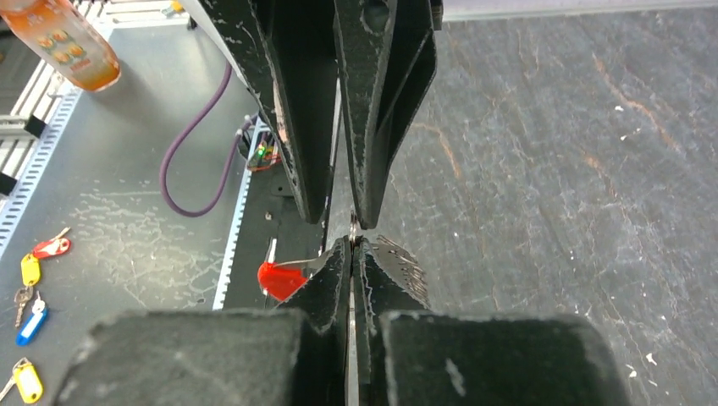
Along the camera's viewing axis, the spot at (78,250) is 501 mm out.
The spot at (640,68) appears at a camera distance of 509 mm.
The direct distance between the spot at (498,52) and the spot at (91,309) works out to 671 mm.
Along the camera's viewing axis, the spot at (699,109) is 471 mm out.
